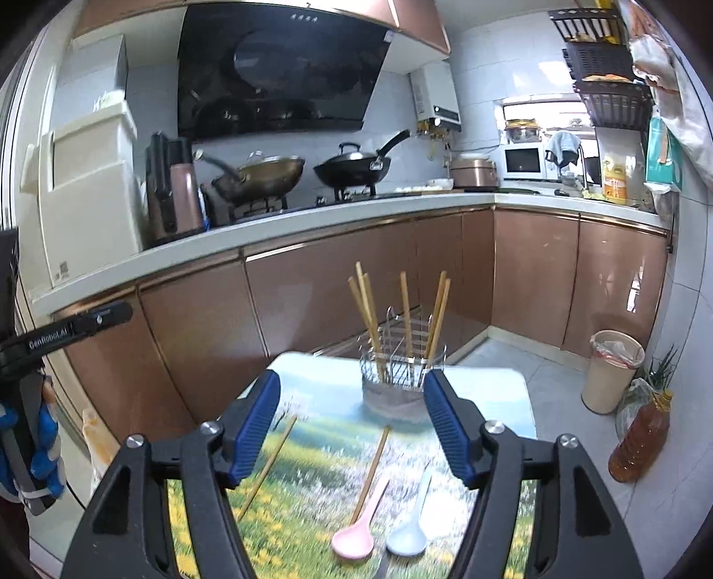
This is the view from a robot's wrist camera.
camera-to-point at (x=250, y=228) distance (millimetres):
574
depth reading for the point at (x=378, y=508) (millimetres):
283
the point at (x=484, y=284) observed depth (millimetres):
1250
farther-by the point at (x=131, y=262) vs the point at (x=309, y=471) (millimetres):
76
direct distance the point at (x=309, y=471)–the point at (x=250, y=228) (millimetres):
502
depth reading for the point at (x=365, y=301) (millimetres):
417
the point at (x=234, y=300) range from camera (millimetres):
593
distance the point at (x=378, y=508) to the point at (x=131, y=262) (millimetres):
629
